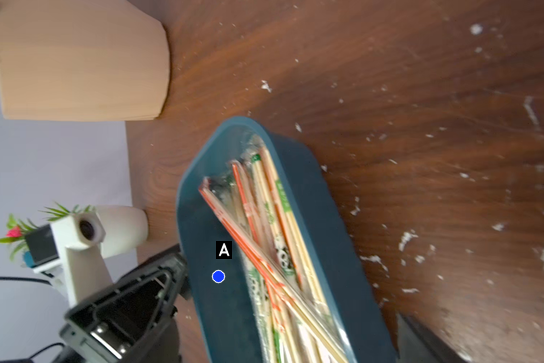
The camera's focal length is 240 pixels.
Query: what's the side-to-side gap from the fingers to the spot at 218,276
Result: 6.3 cm left.
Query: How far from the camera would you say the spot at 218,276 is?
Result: 24.9 cm.
